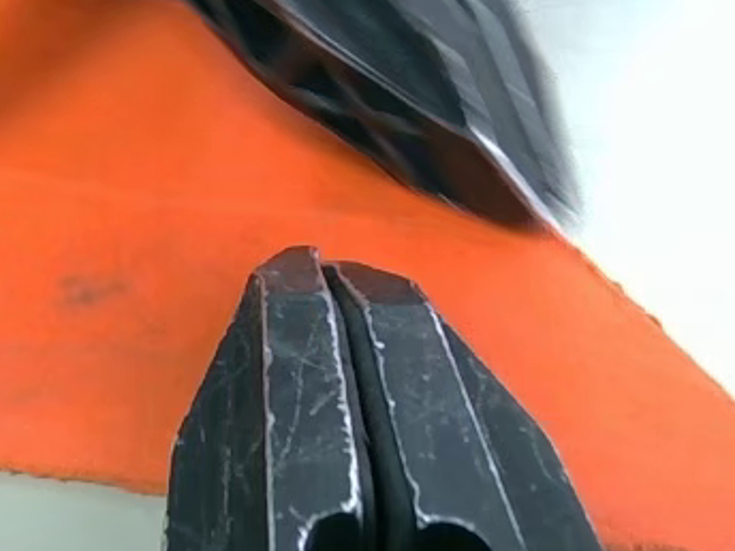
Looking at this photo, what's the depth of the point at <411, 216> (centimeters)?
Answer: Roughly 11.6 centimeters from the viewpoint.
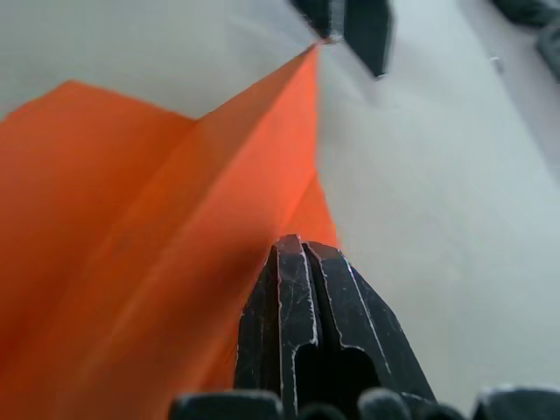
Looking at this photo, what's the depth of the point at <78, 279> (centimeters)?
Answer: Roughly 10.1 centimeters from the viewpoint.
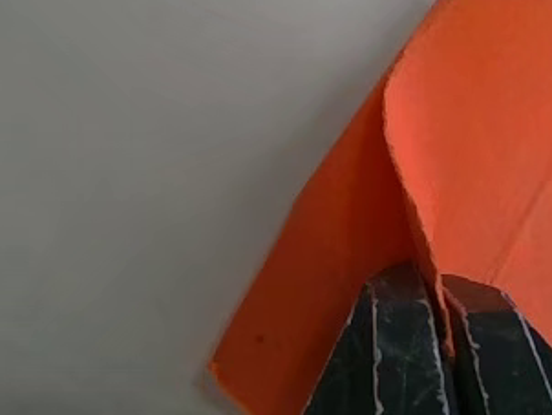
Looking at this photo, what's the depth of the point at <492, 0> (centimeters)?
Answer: Roughly 12.8 centimeters from the viewpoint.
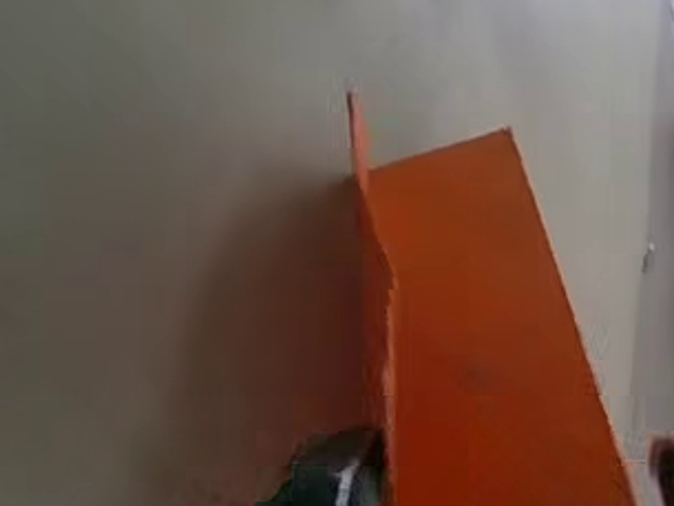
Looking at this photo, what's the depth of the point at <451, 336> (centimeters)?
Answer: Roughly 15.0 centimeters from the viewpoint.
